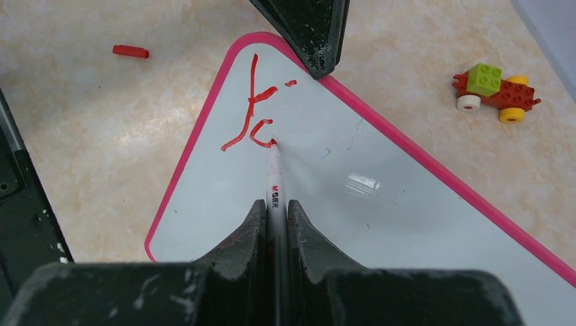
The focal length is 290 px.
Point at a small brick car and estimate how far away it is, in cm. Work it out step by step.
Pixel: (494, 90)
Opposite edges: (454, 82), (535, 104)
Size in the image = sqrt((535 - 454)^2 + (104 - 82)^2) = 84 px
Physical size: about 10.9 cm
Depth = focal length * physical size / size in the image = 290 * 10.9 / 84 = 37.6 cm
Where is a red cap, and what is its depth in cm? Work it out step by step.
Pixel: (130, 51)
Opposite edges: (112, 48), (149, 53)
Size in the image = sqrt((149 - 112)^2 + (53 - 48)^2) = 37 px
Physical size: about 4.6 cm
Depth = focal length * physical size / size in the image = 290 * 4.6 / 37 = 36.1 cm
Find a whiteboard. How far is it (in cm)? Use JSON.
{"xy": [380, 224], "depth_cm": 18.7}
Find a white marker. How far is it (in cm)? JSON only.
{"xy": [274, 173], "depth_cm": 15.8}
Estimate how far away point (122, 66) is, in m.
0.382
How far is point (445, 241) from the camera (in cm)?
17.4
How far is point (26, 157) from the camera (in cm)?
35.5
